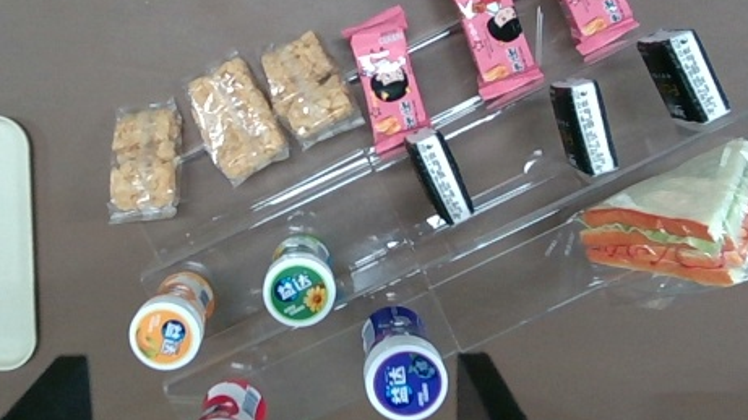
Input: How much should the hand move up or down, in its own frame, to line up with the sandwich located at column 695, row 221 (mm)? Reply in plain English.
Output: For the arm to point straight at the sandwich located at column 695, row 221, its up/down shift in the gripper's own frame is 24 millimeters down.
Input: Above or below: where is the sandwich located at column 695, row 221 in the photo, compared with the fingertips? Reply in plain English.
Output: The sandwich located at column 695, row 221 appears above the fingertips in the photo.
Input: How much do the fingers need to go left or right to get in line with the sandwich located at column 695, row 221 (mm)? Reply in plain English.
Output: 245 millimeters to the right to line up with the sandwich located at column 695, row 221.
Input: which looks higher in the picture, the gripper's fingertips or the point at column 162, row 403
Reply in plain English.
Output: In the picture, the gripper's fingertips appear higher than the point at column 162, row 403.
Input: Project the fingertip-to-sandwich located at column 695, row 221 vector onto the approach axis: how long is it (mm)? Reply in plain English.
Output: 234 millimeters along the approach axis.
